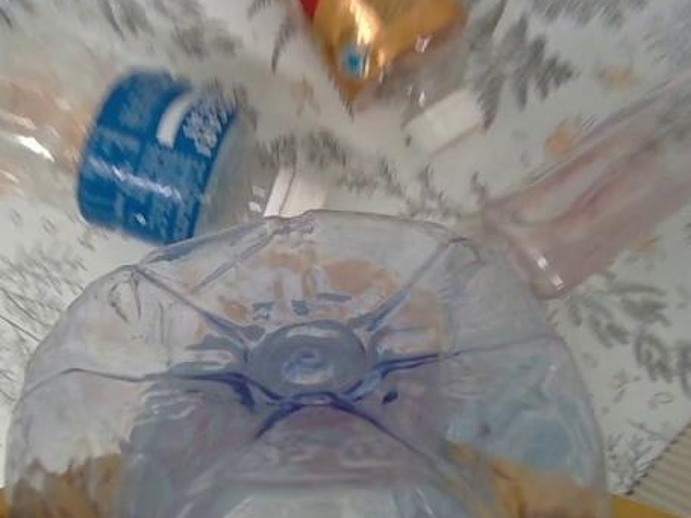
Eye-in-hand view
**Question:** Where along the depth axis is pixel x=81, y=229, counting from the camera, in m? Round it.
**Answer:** That's 0.26 metres.

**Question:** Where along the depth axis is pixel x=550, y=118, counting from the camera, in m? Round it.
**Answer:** That's 0.29 metres.

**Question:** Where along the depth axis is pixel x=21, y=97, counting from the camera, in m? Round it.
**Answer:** That's 0.26 metres.

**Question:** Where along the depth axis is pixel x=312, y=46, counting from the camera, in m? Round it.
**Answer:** That's 0.28 metres.

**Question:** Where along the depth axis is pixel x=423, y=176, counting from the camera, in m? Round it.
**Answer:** That's 0.28 metres.

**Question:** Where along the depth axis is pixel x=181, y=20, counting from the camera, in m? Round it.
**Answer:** That's 0.27 metres.

